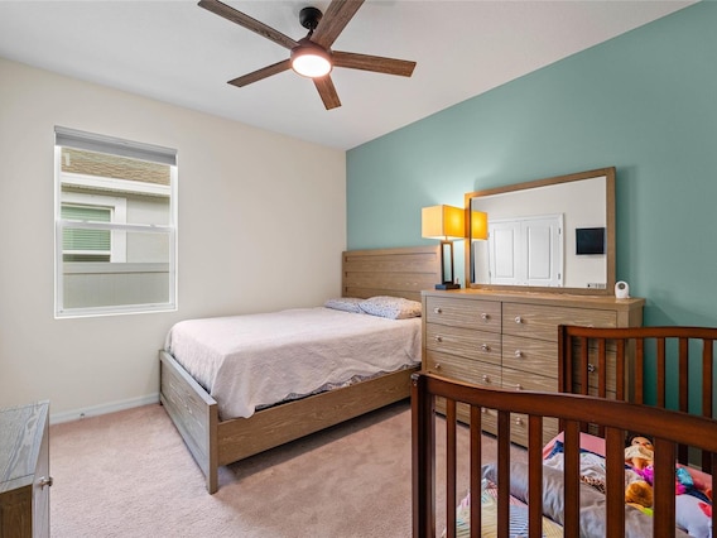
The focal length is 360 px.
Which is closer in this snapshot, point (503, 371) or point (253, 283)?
point (503, 371)

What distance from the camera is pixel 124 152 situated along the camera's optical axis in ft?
10.0

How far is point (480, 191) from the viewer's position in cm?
299

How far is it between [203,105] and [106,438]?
9.09 ft

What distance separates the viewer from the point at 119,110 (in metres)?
2.99

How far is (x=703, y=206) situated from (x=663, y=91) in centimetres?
72

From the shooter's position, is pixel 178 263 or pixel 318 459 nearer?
pixel 318 459

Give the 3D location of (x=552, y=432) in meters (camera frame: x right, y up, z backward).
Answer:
(1.17, -0.99, -2.15)

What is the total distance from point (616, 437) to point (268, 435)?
6.12 feet

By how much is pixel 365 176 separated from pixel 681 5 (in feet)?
9.37

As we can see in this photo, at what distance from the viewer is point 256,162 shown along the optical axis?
377 cm

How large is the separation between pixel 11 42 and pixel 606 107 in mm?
3885

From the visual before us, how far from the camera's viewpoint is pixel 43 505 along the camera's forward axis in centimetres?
112

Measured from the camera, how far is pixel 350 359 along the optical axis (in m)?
2.52

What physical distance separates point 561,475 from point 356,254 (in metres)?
3.35

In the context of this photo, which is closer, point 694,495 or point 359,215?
point 694,495

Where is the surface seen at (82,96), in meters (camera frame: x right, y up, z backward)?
(-2.17, 1.35, -2.84)

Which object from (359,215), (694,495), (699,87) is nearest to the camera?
(694,495)

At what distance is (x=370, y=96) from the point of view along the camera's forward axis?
10.0ft

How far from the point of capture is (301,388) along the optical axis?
7.38 feet

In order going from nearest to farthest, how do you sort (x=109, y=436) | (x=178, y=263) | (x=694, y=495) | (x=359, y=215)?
(x=694, y=495), (x=109, y=436), (x=178, y=263), (x=359, y=215)

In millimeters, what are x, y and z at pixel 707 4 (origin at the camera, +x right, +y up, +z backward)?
(1904, 1442, -1933)

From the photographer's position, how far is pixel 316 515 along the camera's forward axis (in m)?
1.71
